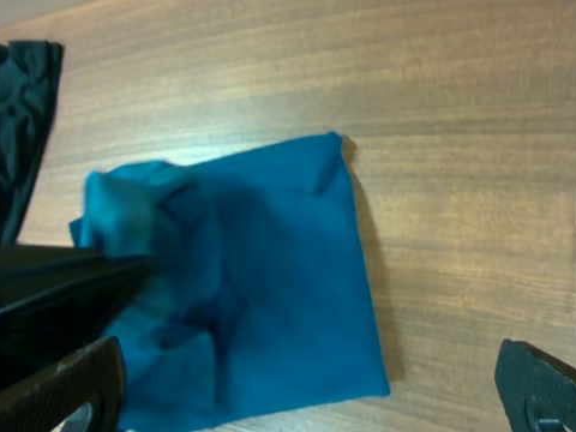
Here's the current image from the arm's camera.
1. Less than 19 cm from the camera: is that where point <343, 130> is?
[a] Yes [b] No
b
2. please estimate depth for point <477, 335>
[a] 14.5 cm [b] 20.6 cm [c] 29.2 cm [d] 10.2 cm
c
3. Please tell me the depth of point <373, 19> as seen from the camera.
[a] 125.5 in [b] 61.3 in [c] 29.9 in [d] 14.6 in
d
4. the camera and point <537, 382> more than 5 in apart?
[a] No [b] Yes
a
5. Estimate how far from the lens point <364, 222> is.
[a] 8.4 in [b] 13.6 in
b
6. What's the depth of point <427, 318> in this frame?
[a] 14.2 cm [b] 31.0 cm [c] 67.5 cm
b
